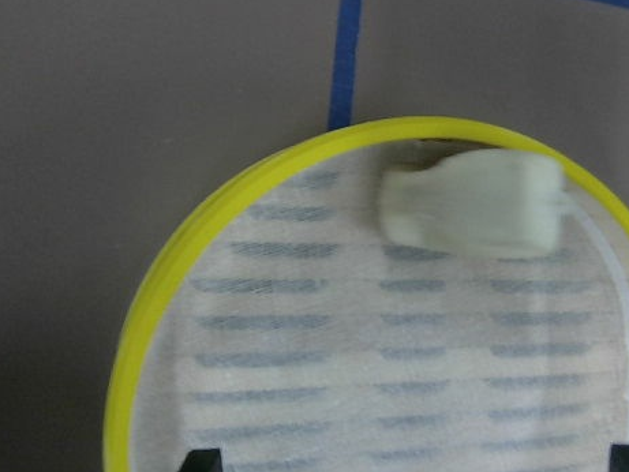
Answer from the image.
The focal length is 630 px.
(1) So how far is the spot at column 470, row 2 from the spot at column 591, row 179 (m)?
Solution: 0.098
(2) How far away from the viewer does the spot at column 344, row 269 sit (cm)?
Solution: 24.6
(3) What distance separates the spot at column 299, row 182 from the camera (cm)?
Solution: 24.0
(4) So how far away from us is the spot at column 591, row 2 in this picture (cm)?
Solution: 29.2
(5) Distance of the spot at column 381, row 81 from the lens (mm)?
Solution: 270
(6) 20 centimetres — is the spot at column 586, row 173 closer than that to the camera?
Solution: No
